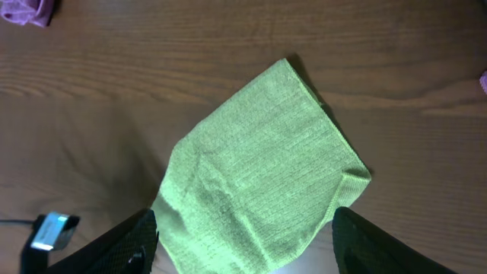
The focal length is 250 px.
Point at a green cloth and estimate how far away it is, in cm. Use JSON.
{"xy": [266, 168], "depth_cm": 31.3}
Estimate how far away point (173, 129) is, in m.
0.360
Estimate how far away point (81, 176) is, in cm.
42.4
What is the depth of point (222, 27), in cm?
33.0
